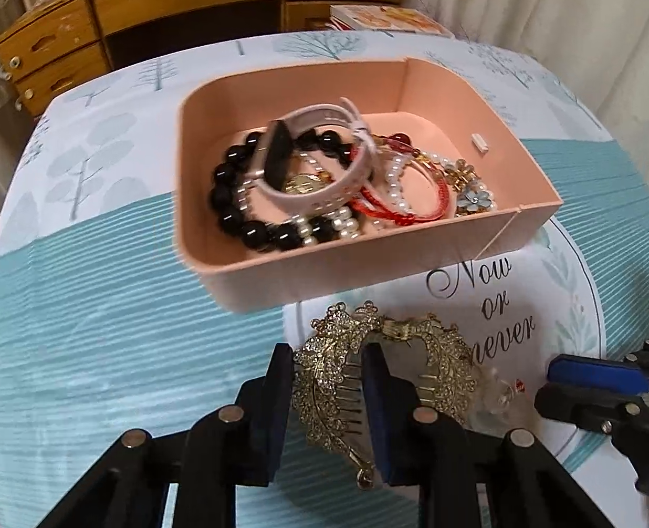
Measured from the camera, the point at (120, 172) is 7.1 in away.
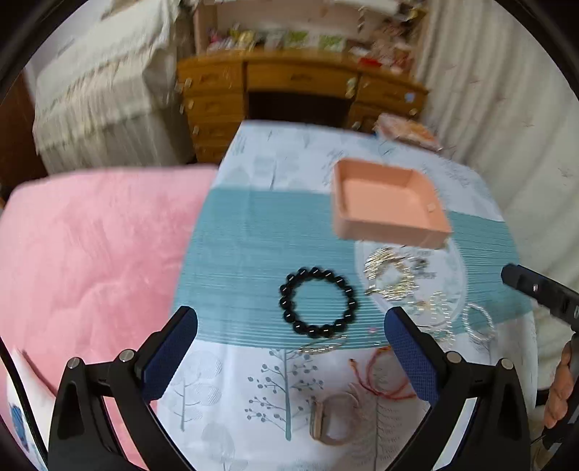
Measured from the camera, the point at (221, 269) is 10.7 in away.
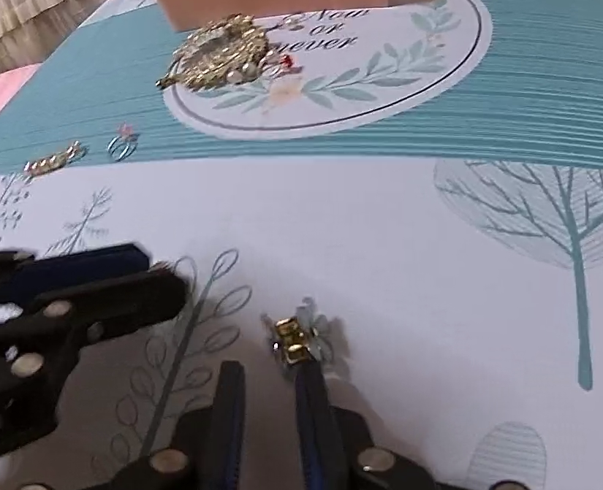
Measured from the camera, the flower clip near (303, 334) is 5.2 in away.
